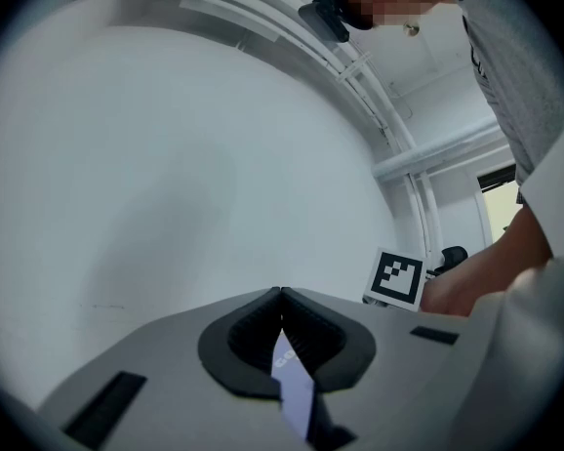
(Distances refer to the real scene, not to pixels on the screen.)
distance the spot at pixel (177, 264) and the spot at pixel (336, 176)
About 88.5cm
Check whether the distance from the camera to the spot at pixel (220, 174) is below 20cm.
No
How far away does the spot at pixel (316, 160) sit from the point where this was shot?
About 75.2cm
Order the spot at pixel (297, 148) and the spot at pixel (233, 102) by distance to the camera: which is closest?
The spot at pixel (233, 102)
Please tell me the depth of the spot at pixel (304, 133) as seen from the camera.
About 74.1cm
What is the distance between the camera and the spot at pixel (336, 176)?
About 84.1cm
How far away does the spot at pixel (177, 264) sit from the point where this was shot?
About 31.5cm
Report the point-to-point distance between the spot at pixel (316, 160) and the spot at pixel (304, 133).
About 17.8cm
